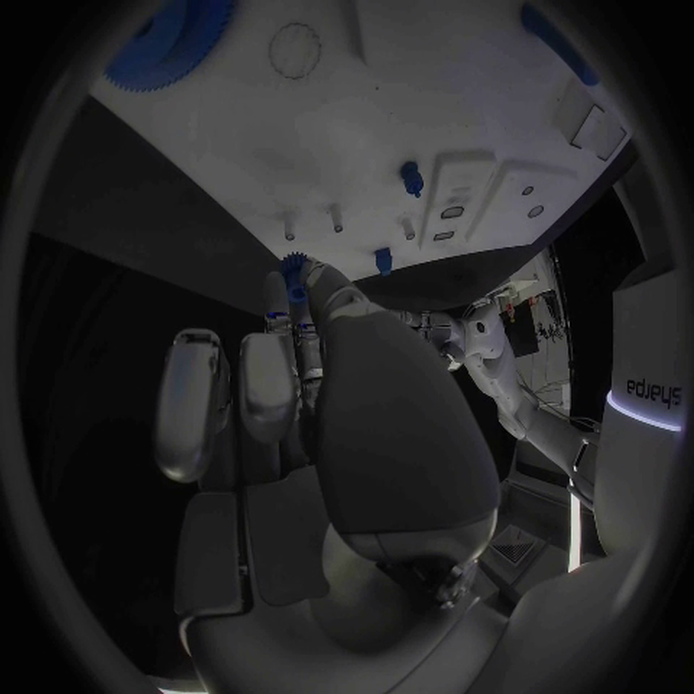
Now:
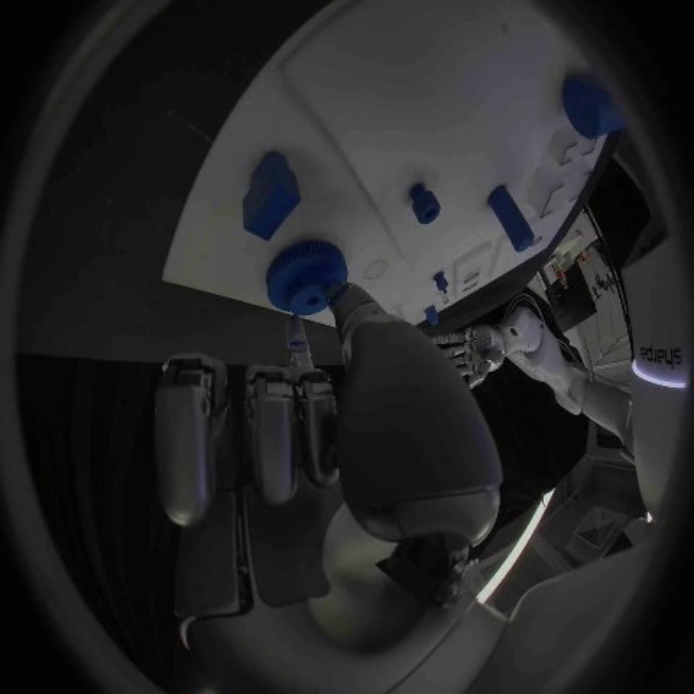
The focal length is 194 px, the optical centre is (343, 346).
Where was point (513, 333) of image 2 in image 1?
[480, 328]
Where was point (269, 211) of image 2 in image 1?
moved
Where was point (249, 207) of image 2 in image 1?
moved
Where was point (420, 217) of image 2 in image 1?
moved
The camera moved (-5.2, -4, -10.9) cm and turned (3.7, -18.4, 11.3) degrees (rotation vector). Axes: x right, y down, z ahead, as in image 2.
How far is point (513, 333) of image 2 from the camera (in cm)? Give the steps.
In image 1: (480, 328)
Lens distortion: too large to triangulate
Depth: about 32.1 cm
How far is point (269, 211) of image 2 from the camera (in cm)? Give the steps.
In image 1: it moved, so can't triangulate
Depth: about 6.3 cm
